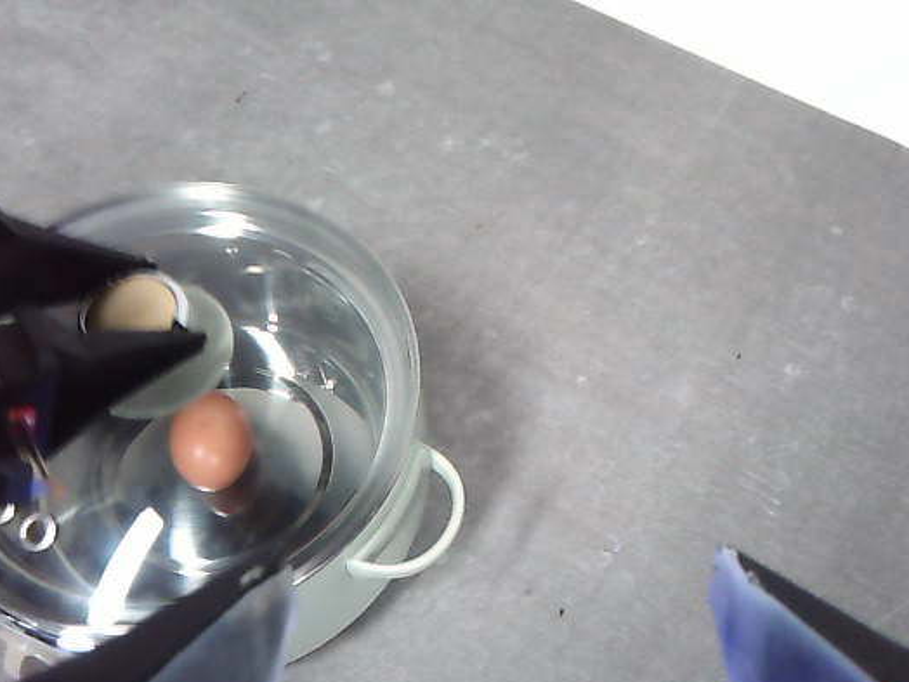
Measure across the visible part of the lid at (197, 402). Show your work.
Real span: about 24.4 cm
Opposite edges: (52, 643), (312, 214)
Span in the image = sqrt((312 - 52)^2 + (643 - 214)^2) = 502 px
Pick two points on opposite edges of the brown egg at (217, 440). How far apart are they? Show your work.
Real span: about 4.3 cm
Opposite edges: (174, 462), (248, 425)
Span in the image = sqrt((248 - 174)^2 + (462 - 425)^2) = 83 px
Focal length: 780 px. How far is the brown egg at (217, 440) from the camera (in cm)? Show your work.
Distance from the camera = focal length * real span / span in the image = 780 * 4.3 / 83 = 40.4 cm
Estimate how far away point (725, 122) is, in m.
0.688
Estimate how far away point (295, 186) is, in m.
0.614
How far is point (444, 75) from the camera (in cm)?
68.5
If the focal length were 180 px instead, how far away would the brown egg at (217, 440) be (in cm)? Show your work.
Distance from the camera = focal length * real span / span in the image = 180 * 4.3 / 83 = 9.3 cm
